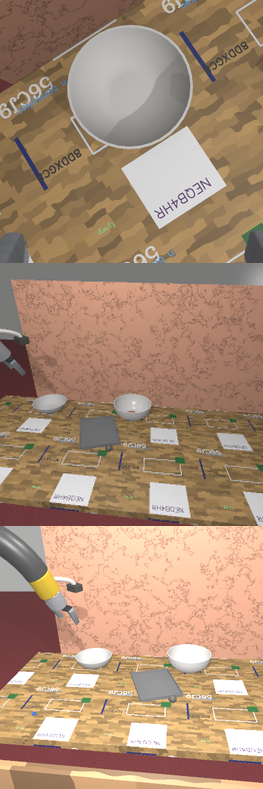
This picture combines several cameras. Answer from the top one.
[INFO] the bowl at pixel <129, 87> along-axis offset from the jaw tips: 25 centimeters
